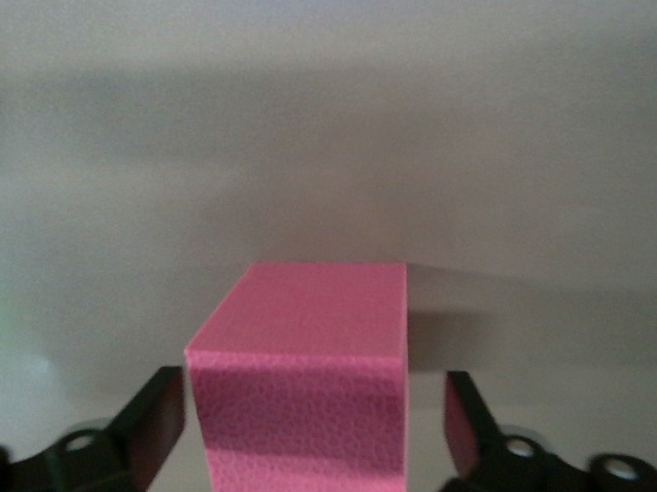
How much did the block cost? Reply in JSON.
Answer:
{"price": null, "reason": "The photo doesn't show what it cost."}
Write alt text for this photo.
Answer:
A pink foam-like block sits between two black gripper fingers in front of a plain grey surface.
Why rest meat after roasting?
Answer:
Resting lets the juices settle so that less is lost when the meat is carved.
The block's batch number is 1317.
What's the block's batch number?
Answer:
The block's batch number is 1317.
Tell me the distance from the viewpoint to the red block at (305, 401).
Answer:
It's 12.3 centimetres away.
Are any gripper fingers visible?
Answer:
Yes, gripper fingers are visible near the bottom of the photo.
